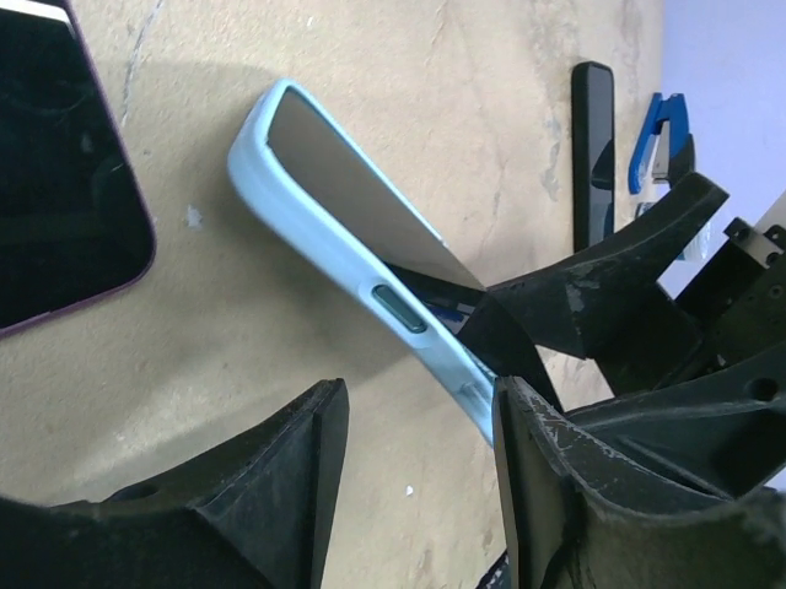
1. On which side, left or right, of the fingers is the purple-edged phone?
Left.
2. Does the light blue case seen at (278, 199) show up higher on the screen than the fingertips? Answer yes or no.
Yes.
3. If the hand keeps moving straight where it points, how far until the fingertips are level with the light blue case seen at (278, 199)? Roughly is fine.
14 millimeters.
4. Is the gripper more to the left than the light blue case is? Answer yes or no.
No.
